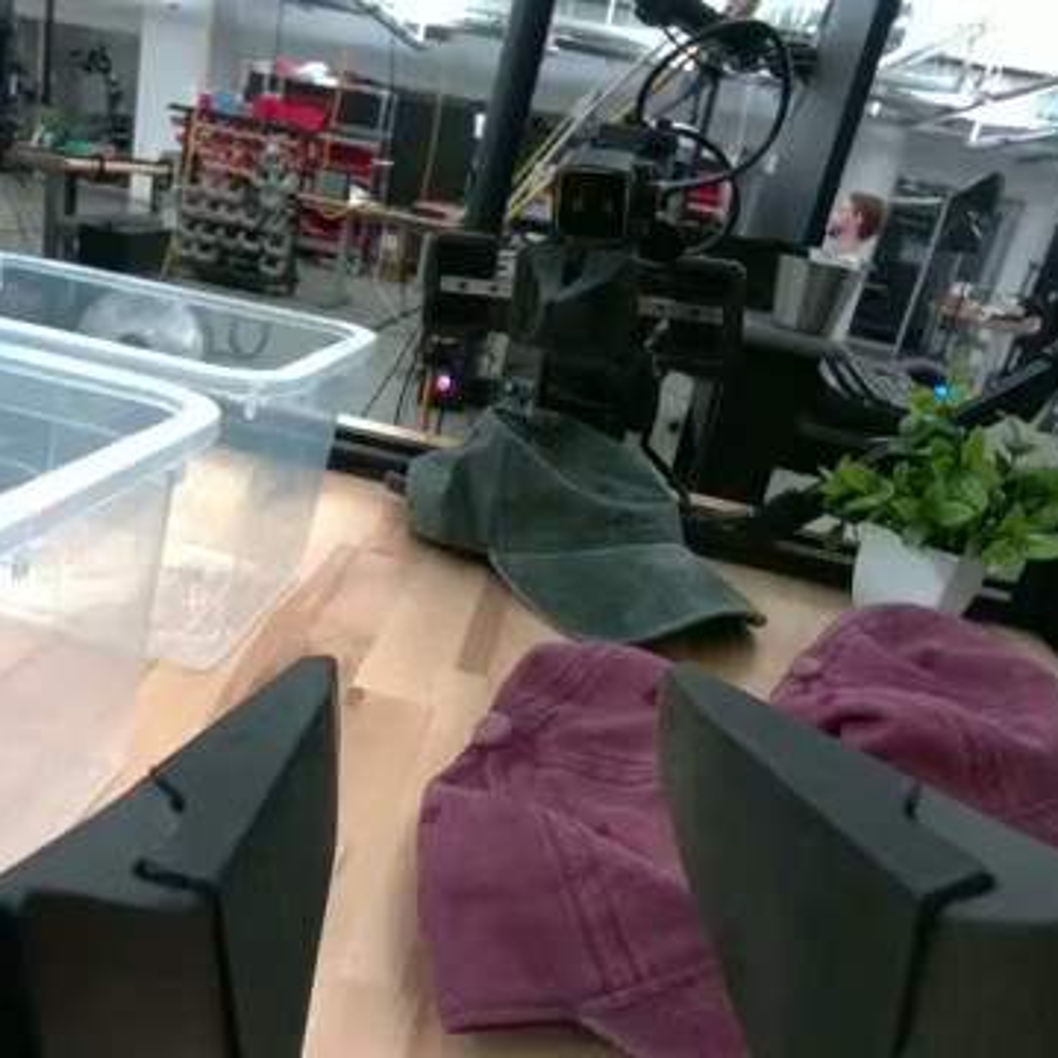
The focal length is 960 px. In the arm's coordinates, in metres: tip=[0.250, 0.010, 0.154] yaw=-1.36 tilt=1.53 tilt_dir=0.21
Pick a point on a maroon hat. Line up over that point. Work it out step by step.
Maroon hat: pixel (556, 921)
Going straight down, the gripper lands: below the image
Offset right in the image ≈ 0.057 m
Offset up in the image ≈ 0.139 m
Image right, in the arm's axes = (cos(yaw), sin(yaw)) = (cos(-1.36), sin(-1.36)) = (0.209, -0.978)
Image up, in the arm's axes = (-sin(yaw), cos(yaw)) = (0.978, 0.209)
Move = offset right · image right + offset up · image up = 0.057 · (0.209, -0.978) + 0.139 · (0.978, 0.209) = (0.148, -0.027) m
New position = tip + move = (0.250, 0.010) + (0.148, -0.027) = (0.398, -0.017) m
Length of the move = √(0.148² + (-0.027)²) = 0.150 m
Lined up before the move (within 0.02 m)? 0.150 ≥ 0.02, so no
